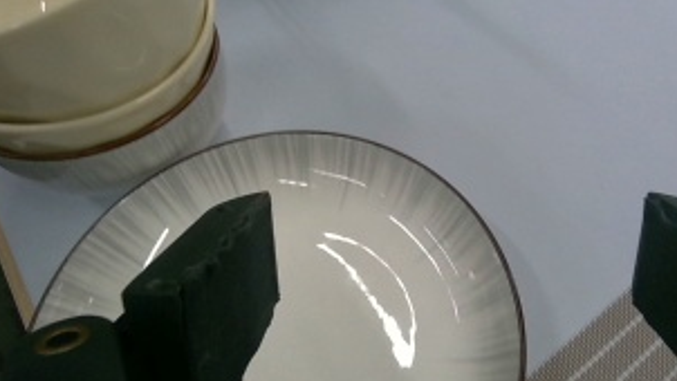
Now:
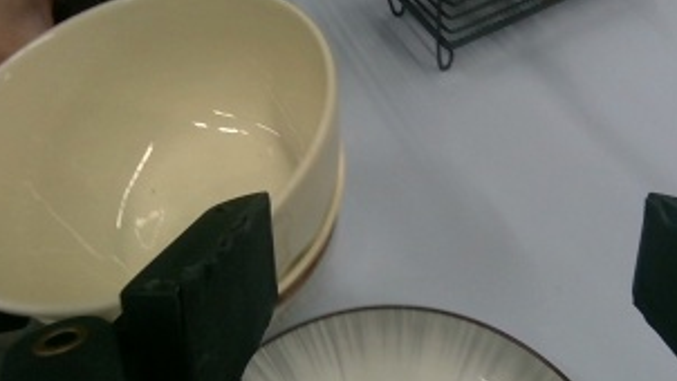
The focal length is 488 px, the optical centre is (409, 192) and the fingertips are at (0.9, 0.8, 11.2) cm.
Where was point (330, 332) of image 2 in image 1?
[222, 158]
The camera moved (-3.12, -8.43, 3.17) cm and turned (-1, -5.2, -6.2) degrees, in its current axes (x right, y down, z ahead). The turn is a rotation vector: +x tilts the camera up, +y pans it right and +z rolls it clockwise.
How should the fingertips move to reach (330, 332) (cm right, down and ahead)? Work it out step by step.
Match in image 1: (222, 158)
Lens distortion: small
Corrected for the turn = (222, 158) rotated by (1, 5.2, 6.2) degrees = (276, 133)
Parallax in y = 133 - 332 = -199 px
Pixels from centre = 133 - 192 = -59 px
Depth = (focal length · move down - pixels from centre · move ahead) / parallax = (488 · (-8.43) - (-59) · 3.17) / (-199) = (-4113.84 - (-187.03)) / (-199) = -3926.81 / (-199) = 19.7 cm
Right of the camera = (x - centre x) · depth / focal length = (330 - 409) · 19.7 / 488 = -3.2 cm
Down from the camera = (y - centre y) · depth / focal length = (332 - 192) · 19.7 / 488 = 5.7 cm
From the fingertips = (right, down, depth) - fingertips = (-3.2, 5.7, 19.7) - (0.9, 0.8, 11.2) = (-4.1, 4.9, 8.5) cm
Would the fingertips close on that exact spot? no
